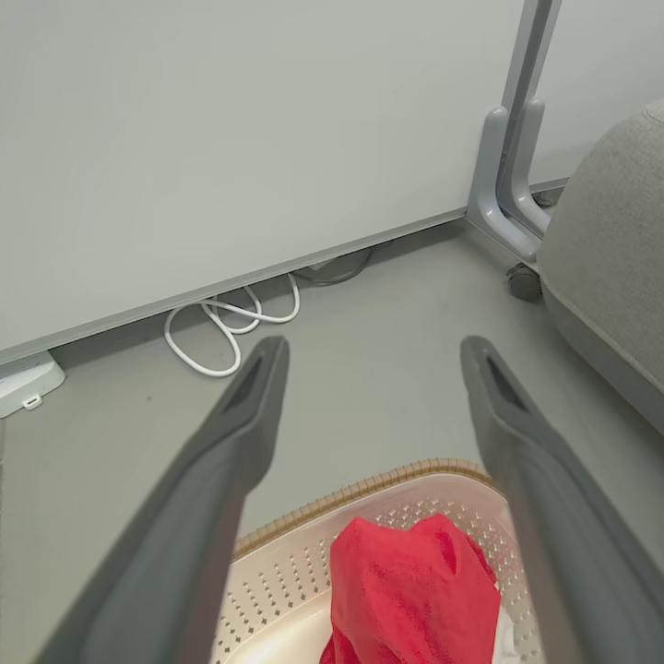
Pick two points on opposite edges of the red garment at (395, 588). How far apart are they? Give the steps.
Actual size ≈ 12.3 cm
Edge pixels: (331, 588), (500, 588)
Size in the image = 500 - 331 = 169 px
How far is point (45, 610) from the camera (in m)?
0.41
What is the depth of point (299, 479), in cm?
50.6
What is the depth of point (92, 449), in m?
0.52
